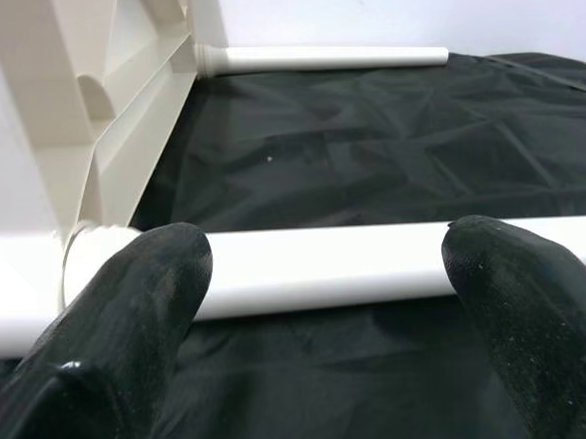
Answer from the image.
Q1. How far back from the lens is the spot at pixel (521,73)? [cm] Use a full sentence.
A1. The estimated depth of the spot at pixel (521,73) from the camera is 52.7 centimetres.

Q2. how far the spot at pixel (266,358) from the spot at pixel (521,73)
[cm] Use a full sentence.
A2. The real-world distance between the spot at pixel (266,358) and the spot at pixel (521,73) is approximately 54.4 centimetres.

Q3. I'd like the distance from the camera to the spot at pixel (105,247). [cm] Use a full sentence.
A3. The range from the camera to the spot at pixel (105,247) is 14.7 centimetres.

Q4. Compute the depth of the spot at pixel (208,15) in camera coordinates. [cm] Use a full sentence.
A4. From the viewpoint of this photo, the spot at pixel (208,15) is 56.4 centimetres away.

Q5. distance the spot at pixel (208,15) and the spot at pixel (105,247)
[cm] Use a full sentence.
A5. Between the spot at pixel (208,15) and the spot at pixel (105,247), the distance is 51.5 centimetres.

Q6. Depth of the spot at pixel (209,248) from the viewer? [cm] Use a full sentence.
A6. From the viewpoint of this photo, the spot at pixel (209,248) is 9.8 centimetres away.

